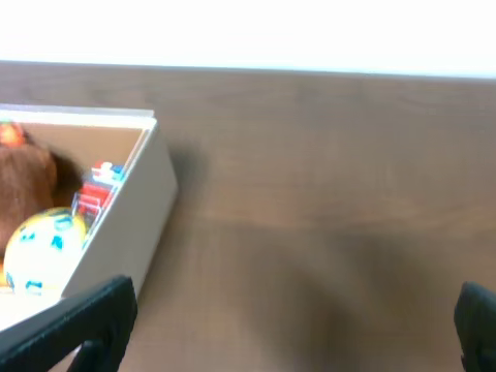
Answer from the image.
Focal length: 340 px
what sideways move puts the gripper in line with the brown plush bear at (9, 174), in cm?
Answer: left: 25
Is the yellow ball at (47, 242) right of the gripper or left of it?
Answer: left
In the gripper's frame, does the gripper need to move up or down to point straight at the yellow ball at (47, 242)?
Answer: down
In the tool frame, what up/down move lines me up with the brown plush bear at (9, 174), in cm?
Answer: down: 4
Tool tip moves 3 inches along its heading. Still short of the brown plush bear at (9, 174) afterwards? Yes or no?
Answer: yes
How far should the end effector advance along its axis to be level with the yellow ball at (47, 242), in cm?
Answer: 12
